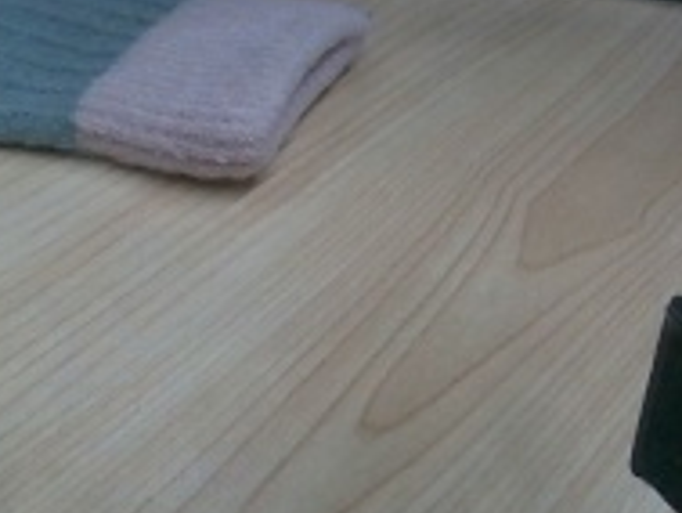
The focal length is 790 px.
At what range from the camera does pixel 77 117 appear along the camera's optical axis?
19.7 cm

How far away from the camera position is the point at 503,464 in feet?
0.48

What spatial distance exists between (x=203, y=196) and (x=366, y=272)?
0.151 feet

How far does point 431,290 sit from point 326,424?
0.04 metres

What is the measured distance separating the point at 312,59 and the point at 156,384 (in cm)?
10.5

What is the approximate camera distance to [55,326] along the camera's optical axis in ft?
0.52

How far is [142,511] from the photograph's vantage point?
130 mm

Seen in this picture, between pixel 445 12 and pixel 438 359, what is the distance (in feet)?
0.50

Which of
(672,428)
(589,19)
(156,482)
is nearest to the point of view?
(672,428)

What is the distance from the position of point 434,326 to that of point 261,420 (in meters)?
0.04

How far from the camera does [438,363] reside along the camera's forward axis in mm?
163

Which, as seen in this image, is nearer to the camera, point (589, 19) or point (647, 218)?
point (647, 218)

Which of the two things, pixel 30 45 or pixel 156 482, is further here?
pixel 30 45

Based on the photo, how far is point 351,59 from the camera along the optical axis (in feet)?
0.79

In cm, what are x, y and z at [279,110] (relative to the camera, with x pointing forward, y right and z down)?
(20.0, -1.6, -3.7)

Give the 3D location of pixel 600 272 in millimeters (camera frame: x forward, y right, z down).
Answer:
(187, 56, 4)

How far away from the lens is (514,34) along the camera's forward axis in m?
0.27

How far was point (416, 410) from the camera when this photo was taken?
0.502 ft

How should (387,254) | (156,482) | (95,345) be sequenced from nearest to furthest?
(156,482) → (95,345) → (387,254)

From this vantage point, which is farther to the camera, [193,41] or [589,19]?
[589,19]

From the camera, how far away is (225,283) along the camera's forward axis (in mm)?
172

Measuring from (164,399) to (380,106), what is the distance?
117mm

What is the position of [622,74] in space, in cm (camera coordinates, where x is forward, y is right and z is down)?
(25.3, 8.1, -5.3)
